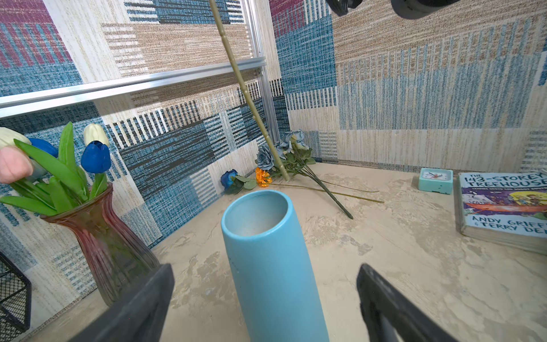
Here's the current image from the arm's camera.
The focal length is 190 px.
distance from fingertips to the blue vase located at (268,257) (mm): 63
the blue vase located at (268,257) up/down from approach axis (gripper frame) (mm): down: 43
